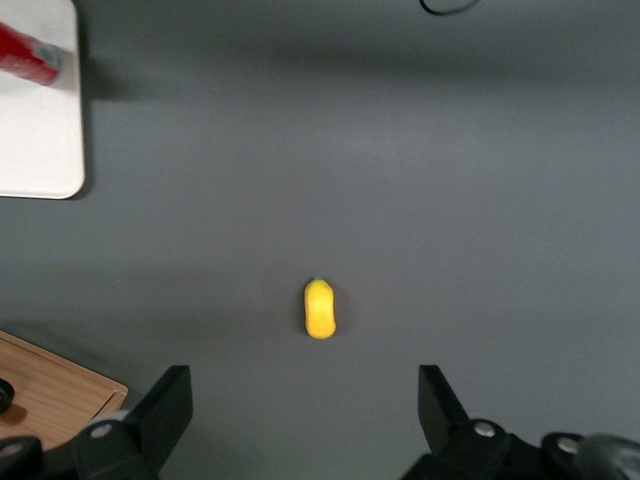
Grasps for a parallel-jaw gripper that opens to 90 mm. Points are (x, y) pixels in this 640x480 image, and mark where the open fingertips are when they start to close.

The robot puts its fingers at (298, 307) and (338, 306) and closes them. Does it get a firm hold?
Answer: Yes

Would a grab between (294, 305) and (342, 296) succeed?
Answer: Yes

